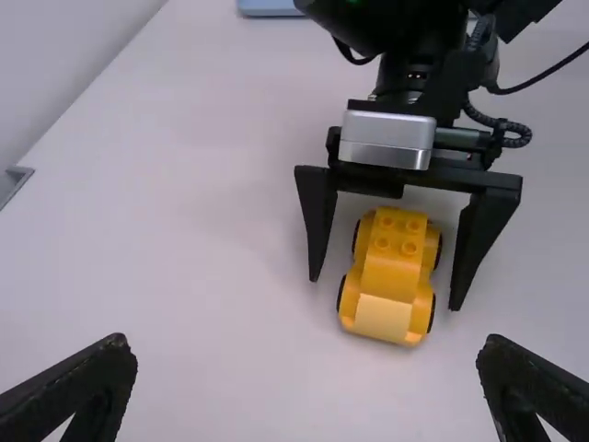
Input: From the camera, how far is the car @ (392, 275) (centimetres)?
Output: Approximately 21.2 cm.
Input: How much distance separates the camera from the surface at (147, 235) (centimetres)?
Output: It's roughly 31.1 cm from the lens.
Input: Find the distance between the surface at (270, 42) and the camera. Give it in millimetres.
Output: Estimated at 474 mm.
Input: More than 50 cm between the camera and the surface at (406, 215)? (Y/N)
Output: N.
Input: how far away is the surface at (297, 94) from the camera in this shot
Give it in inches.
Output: It's about 15.8 in away.
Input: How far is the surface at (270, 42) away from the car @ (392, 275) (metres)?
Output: Just about 0.389 m.
